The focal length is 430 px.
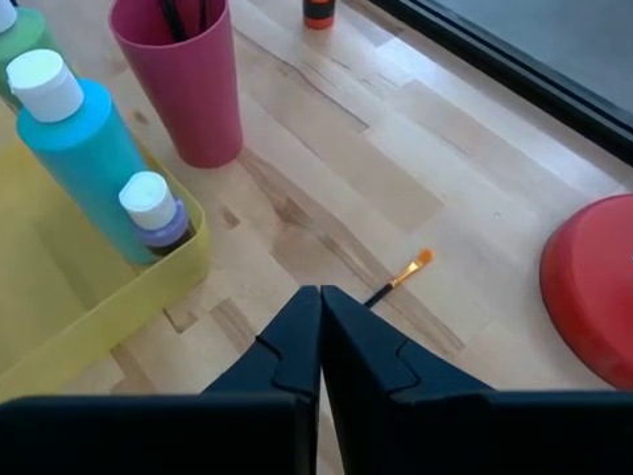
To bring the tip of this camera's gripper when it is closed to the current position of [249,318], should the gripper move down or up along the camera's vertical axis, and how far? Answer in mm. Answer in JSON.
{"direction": "down", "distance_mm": 39}

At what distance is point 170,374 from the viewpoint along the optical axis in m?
0.281

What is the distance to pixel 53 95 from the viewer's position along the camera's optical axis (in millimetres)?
187

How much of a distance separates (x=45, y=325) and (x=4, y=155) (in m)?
0.180

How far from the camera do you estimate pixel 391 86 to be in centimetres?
40.6

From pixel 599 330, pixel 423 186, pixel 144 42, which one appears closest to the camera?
pixel 599 330

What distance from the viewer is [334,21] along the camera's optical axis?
1.477 ft

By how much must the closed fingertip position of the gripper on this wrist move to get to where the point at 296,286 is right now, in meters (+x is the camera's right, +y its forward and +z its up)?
(-0.018, 0.202, -0.018)

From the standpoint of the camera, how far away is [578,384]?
0.924 ft

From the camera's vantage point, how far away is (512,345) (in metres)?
0.293

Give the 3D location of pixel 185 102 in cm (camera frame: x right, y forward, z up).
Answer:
(-9.0, 28.8, 9.3)

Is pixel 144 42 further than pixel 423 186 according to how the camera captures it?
No

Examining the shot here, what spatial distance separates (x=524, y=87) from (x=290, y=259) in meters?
0.263

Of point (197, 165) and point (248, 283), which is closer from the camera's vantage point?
point (248, 283)

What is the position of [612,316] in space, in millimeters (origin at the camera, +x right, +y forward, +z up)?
(181, 276, -48)

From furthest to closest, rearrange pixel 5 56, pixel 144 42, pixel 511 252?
pixel 511 252 → pixel 144 42 → pixel 5 56

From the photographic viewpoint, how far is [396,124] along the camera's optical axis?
1.260 feet

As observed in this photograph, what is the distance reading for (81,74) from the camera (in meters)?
0.415

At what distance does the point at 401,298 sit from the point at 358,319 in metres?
0.229

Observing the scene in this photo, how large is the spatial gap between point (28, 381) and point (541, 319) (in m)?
0.328

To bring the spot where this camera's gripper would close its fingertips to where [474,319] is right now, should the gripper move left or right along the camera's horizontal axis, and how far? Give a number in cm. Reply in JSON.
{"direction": "right", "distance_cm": 10.4}

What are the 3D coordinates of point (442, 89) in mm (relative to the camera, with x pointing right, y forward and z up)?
(116, 405, 137)

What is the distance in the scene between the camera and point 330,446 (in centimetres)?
26.3

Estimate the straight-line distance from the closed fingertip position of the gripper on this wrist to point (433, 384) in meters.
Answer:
0.049

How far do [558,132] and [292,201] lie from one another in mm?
236

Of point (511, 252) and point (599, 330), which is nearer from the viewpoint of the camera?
point (599, 330)

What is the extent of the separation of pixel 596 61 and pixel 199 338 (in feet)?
6.230
